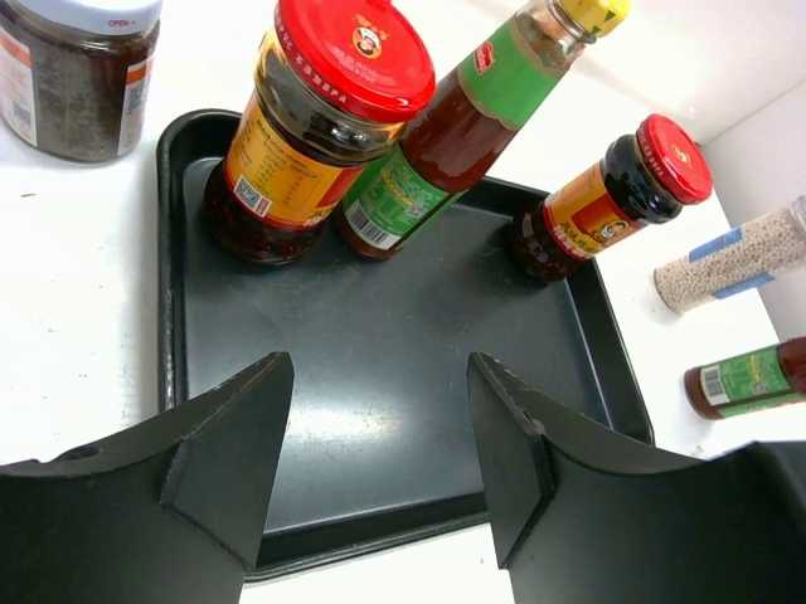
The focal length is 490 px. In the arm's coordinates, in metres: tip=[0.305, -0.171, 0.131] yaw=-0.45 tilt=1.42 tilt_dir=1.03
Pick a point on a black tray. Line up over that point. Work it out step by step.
Black tray: at (379, 468)
Spot straight below the gripper: (254, 445)
Error right in the picture ≈ 0.069 m
Error up in the picture ≈ -0.003 m
Picture right, in the arm's axes = (cos(yaw), sin(yaw)) = (cos(-0.45), sin(-0.45)) = (0.900, -0.435)
Picture up, in the arm's axes = (-sin(yaw), cos(yaw)) = (0.435, 0.900)
Move = error right × picture right + error up × picture up = 0.069 × (0.900, -0.435) + (-0.003) × (0.435, 0.900) = (0.061, -0.033) m
Goal = tip + move = (0.305, -0.171) + (0.061, -0.033) = (0.366, -0.204) m
Distance to move = √(0.061² + (-0.033)²) = 0.069 m
Lined up already (within 0.02 m)? 0.069 ≥ 0.02, so no
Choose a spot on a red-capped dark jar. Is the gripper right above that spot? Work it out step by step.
Red-capped dark jar: at (652, 173)
Spot straight below the gripper: (254, 445)
Error right in the picture ≈ 0.183 m
Error up in the picture ≈ 0.163 m
Picture right, in the arm's axes = (cos(yaw), sin(yaw)) = (cos(-0.45), sin(-0.45)) = (0.900, -0.435)
Picture up, in the arm's axes = (-sin(yaw), cos(yaw)) = (0.435, 0.900)
Move = error right × picture right + error up × picture up = 0.183 × (0.900, -0.435) + 0.163 × (0.435, 0.900) = (0.236, 0.067) m
Goal = tip + move = (0.305, -0.171) + (0.236, 0.067) = (0.541, -0.104) m
Distance to move = √(0.236² + 0.067²) = 0.245 m
Lined up (within 0.02 m)? 0.245 ≥ 0.02, so no
